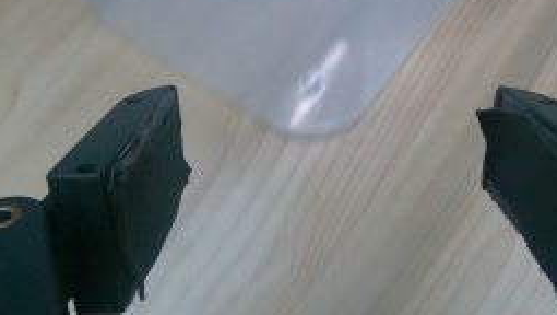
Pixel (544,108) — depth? 8.8cm
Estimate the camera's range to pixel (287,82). 21.6cm
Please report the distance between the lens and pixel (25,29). 26.2cm
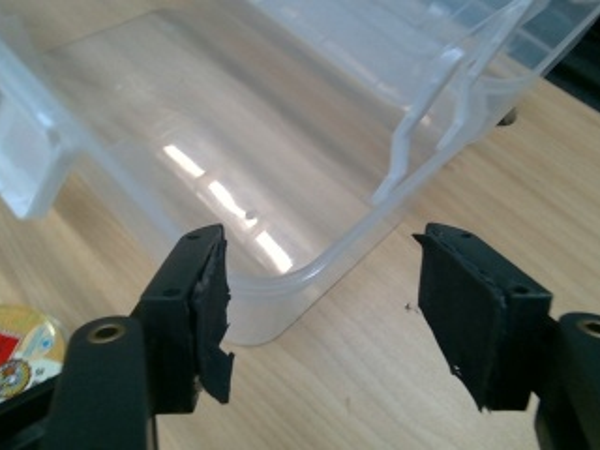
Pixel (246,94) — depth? 34.2cm
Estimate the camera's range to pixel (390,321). 25.8cm
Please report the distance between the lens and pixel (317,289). 26.1cm
